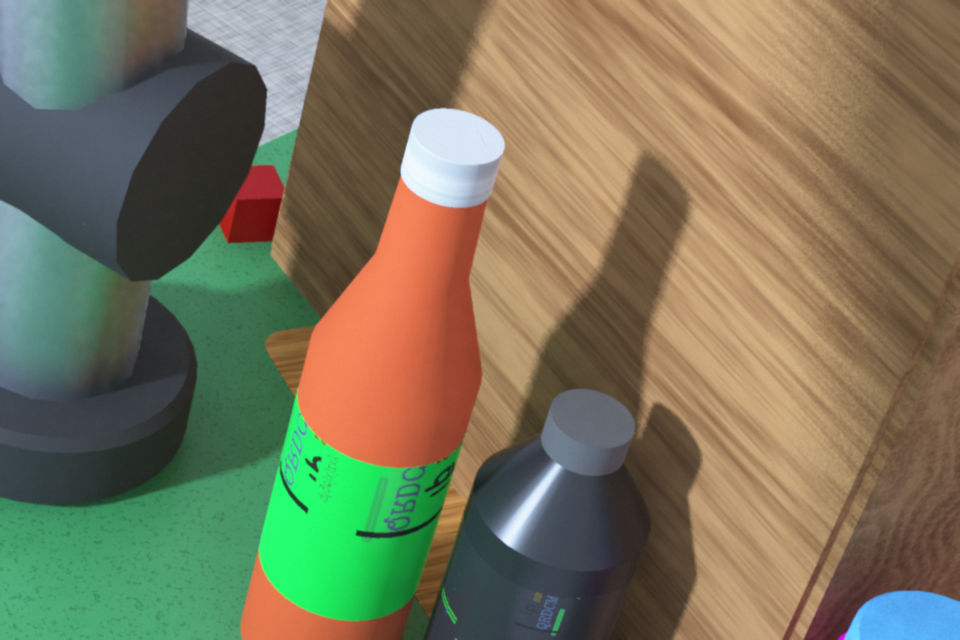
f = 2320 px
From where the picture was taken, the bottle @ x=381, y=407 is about 76.4 centimeters away.
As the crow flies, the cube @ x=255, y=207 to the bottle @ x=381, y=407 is 29.3 centimeters.
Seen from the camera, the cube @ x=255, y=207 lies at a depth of 103.8 centimeters.
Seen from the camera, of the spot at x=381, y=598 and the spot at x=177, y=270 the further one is the spot at x=177, y=270.
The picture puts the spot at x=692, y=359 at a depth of 80.8 centimeters.
